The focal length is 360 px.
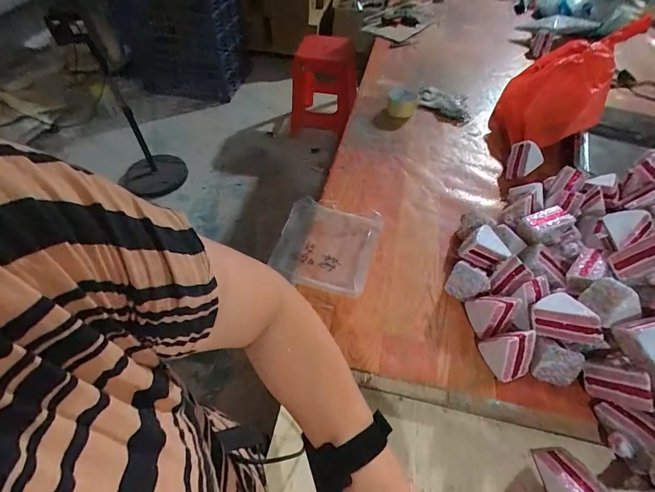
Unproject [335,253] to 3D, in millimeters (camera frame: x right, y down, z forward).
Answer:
(15, 15, 708)

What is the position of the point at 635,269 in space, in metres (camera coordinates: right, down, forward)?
(0.464, 0.035, 0.544)

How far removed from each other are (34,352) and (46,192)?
6.7 centimetres

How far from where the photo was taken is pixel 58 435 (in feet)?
0.470

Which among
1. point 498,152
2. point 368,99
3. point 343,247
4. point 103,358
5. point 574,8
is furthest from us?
point 574,8

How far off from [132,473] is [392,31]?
1.368 meters

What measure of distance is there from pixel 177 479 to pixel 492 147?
0.935m

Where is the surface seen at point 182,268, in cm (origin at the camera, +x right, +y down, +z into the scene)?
(-8.5, 1.3, 21.2)

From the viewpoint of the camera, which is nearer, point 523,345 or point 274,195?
point 523,345

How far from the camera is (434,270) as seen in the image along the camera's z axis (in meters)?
0.686

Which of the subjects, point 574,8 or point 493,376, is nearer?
point 493,376

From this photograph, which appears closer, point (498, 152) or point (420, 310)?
point (420, 310)

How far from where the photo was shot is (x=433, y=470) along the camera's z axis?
501mm

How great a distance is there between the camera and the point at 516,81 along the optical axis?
0.976 m

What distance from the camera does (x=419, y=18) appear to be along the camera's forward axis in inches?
49.49

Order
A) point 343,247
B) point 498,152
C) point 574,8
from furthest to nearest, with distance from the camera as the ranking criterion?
point 574,8, point 498,152, point 343,247

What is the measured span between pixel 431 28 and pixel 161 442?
141.0cm

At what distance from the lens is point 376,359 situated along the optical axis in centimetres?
57.5

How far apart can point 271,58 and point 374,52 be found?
4.710ft

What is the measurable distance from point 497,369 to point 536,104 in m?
0.649

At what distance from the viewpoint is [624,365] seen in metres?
0.504

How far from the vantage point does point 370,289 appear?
2.084 ft

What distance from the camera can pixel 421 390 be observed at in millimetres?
551
